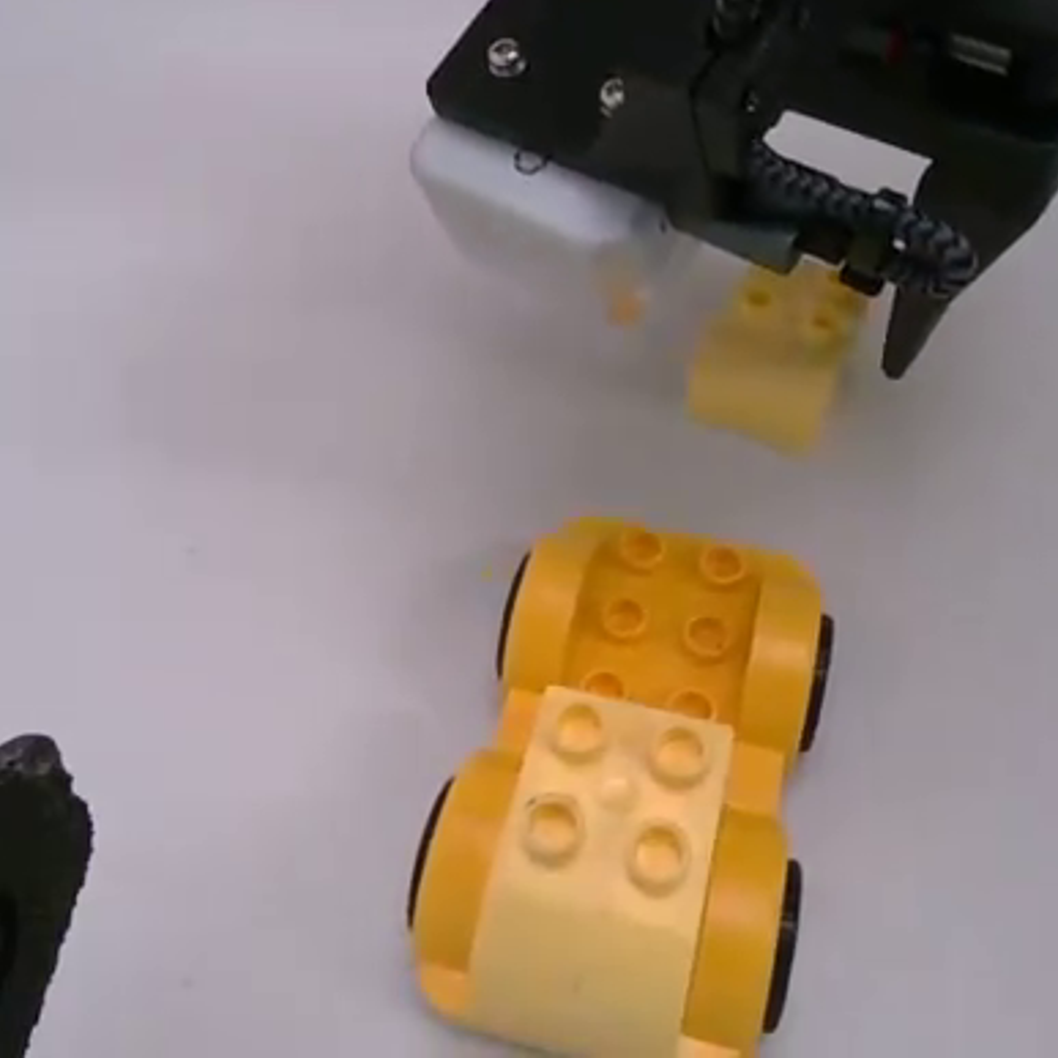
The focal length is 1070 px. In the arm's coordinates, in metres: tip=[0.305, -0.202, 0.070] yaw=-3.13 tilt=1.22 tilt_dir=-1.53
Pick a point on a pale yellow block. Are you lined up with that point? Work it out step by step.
Pale yellow block: pixel (591, 925)
Spot straight below the gripper: (624, 1024)
Error right in the picture ≈ -0.004 m
Error up in the picture ≈ 0.011 m
Picture right, in the arm's axes = (cos(yaw), sin(yaw)) = (cos(-3.13), sin(-3.13)) = (-1.000, -0.012)
Picture up, in the arm's axes = (-sin(yaw), cos(yaw)) = (0.012, -1.000)
Move = error right × picture right + error up × picture up = -0.004 × (-1.000, -0.012) + 0.011 × (0.012, -1.000) = (0.004, -0.011) m
Goal = tip + move = (0.305, -0.202) + (0.004, -0.011) = (0.309, -0.213) m
Length of the move = √(0.004² + (-0.011)²) = 0.012 m
Lined up (within 0.02 m)? 0.012 < 0.02, so yes
